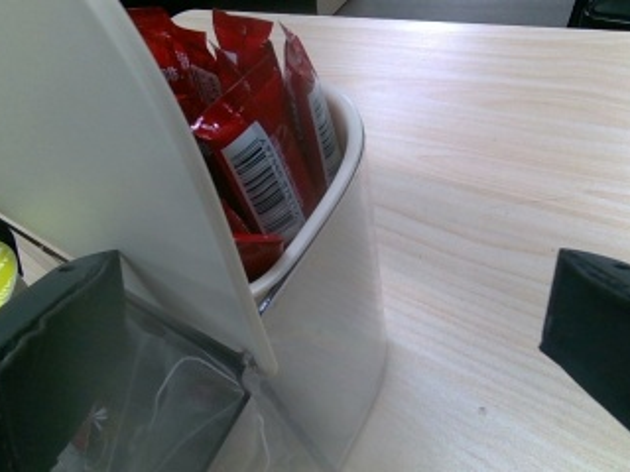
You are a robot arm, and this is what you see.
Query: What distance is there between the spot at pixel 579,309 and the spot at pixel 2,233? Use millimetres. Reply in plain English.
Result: The 3D distance between the spot at pixel 579,309 and the spot at pixel 2,233 comes to 175 millimetres.
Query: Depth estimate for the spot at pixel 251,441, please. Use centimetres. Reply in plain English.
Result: The spot at pixel 251,441 appears at a camera distance of 9.9 centimetres.
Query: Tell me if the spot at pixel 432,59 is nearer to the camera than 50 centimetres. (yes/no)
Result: yes
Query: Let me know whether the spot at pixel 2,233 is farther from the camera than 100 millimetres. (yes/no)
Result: yes
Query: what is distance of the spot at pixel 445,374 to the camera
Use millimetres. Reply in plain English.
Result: Along the camera's viewing axis, the spot at pixel 445,374 is 200 millimetres out.
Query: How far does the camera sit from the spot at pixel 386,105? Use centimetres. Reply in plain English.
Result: Relative to the camera, the spot at pixel 386,105 sits at a depth of 33.8 centimetres.
